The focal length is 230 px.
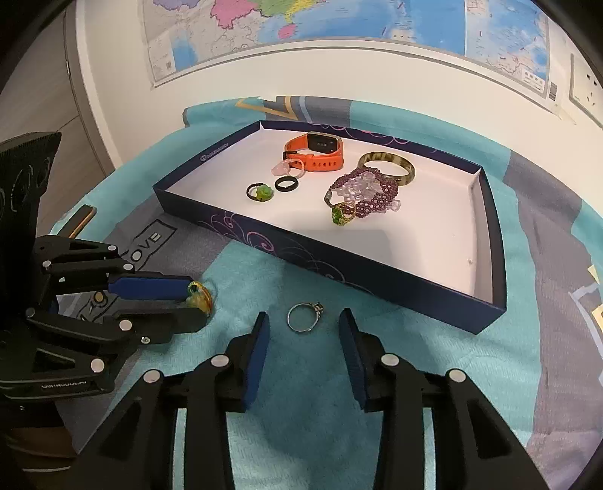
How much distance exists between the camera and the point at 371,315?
127 millimetres

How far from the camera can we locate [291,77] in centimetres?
31.0

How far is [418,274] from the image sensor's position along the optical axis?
5.53 inches

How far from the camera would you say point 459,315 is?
10.5 cm

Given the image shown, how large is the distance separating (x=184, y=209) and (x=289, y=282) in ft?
0.38

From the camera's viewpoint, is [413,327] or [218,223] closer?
[413,327]

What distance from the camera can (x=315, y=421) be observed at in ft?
0.30

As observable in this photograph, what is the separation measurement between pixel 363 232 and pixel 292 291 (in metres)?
0.07

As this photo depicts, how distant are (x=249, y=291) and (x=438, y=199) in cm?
18.8

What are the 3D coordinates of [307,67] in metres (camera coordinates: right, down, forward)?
(0.008, -0.321, 0.285)

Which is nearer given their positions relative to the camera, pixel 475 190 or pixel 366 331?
pixel 366 331

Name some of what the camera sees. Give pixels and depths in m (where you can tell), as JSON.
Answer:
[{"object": "thin silver ring", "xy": [303, 319]}, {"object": "teal bedspread", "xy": [301, 433], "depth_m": 0.089}, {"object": "dark blue tray", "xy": [339, 256], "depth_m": 0.123}]

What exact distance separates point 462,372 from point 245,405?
0.08m

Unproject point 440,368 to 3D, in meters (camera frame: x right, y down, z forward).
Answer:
(0.076, 0.059, 0.101)

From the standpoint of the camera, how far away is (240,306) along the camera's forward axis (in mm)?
138

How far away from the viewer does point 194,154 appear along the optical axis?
1.005 ft

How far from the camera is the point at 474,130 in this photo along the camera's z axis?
22.4 cm

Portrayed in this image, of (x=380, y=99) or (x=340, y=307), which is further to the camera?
(x=380, y=99)
